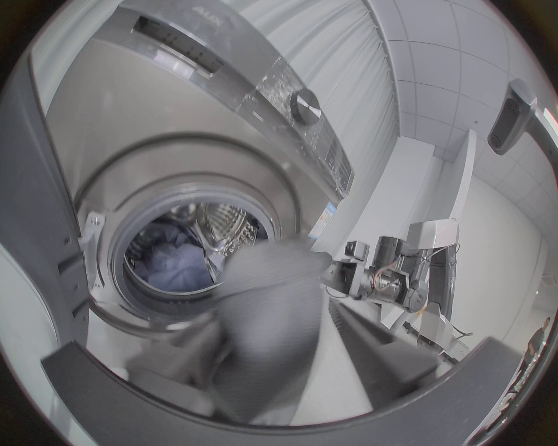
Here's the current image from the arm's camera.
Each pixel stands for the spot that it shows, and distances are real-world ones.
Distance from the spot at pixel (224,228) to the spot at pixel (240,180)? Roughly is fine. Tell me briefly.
Close to 42 centimetres.
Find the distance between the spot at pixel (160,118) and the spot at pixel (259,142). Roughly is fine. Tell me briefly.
Roughly 13 centimetres in a straight line.
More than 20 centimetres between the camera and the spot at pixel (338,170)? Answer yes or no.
yes
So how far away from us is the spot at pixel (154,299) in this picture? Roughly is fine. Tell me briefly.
25 centimetres.
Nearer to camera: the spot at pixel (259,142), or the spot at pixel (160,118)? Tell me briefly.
The spot at pixel (160,118) is nearer the lens.
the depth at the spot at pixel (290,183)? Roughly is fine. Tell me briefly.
It's 27 centimetres away.
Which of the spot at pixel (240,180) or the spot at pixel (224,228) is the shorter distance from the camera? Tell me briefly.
That's the spot at pixel (240,180).
